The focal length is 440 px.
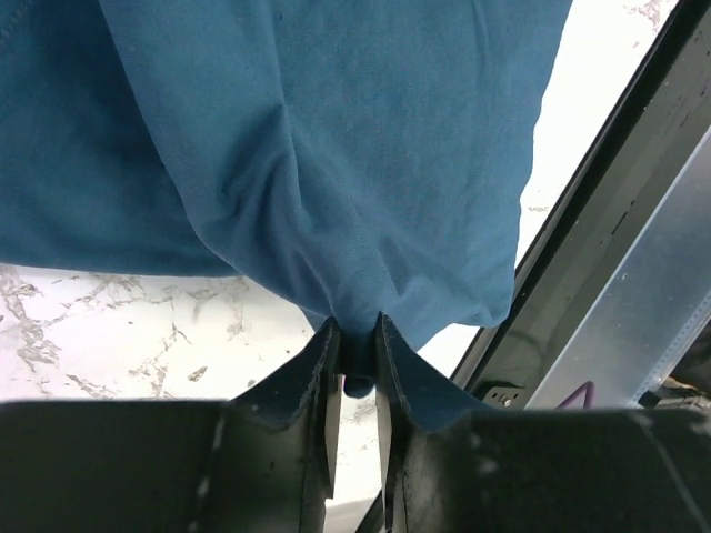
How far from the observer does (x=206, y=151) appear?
13.2 centimetres

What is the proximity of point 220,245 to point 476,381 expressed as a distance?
0.307 meters

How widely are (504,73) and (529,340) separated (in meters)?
0.291

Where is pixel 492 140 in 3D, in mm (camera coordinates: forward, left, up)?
(182, -55, 53)

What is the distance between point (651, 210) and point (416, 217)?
1.139 feet

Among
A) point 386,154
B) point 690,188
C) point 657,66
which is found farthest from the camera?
point 690,188

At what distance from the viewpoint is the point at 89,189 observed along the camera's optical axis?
14.6 cm

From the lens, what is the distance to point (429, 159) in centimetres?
17.6

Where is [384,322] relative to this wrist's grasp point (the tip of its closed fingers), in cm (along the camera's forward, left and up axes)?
(-1.8, -0.9, 0.2)

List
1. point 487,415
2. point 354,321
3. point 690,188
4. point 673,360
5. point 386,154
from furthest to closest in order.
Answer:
point 673,360 → point 690,188 → point 386,154 → point 354,321 → point 487,415

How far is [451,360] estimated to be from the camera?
13.98 inches

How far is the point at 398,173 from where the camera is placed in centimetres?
17.4

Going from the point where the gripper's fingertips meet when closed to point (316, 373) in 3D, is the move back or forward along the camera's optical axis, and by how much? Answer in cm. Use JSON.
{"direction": "back", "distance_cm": 5.7}

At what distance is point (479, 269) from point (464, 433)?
186mm

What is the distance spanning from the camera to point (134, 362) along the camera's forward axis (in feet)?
0.671

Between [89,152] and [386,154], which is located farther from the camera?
[386,154]

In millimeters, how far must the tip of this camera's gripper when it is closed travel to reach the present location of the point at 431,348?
196

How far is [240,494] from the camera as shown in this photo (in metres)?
0.037

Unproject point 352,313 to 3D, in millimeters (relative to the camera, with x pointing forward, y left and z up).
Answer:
(131, 3, -14)

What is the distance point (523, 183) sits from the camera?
204mm

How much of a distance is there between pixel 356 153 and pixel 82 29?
0.303 ft

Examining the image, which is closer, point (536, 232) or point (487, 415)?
point (487, 415)

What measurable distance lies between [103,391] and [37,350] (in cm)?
3.7

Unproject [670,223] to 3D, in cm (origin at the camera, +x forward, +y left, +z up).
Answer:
(45.6, -32.7, 4.7)

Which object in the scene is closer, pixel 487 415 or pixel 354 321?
pixel 487 415

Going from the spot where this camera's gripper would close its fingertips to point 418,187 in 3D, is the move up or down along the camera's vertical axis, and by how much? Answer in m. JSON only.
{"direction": "up", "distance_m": 0.052}

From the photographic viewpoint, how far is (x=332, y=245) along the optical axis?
0.132 metres
